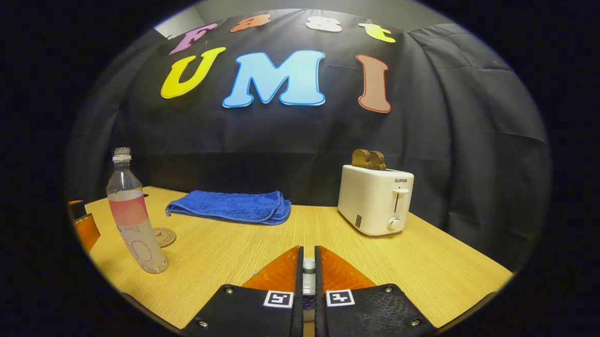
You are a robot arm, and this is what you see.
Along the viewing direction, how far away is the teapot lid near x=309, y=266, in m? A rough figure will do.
around 0.10 metres
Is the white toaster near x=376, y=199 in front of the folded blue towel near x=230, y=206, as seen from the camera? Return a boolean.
true
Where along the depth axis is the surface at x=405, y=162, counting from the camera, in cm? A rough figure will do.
around 56 centimetres
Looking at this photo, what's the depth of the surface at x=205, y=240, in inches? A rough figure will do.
around 11 inches
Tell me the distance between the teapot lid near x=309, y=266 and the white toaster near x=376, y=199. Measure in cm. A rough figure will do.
around 26 centimetres
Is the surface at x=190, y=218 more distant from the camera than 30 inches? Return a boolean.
false
